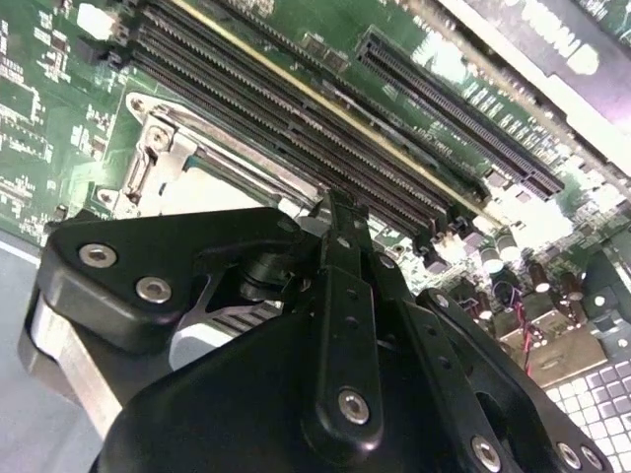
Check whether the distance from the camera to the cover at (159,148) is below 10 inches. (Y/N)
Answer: Y
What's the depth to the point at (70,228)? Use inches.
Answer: 2.8
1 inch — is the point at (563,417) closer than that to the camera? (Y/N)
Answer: N
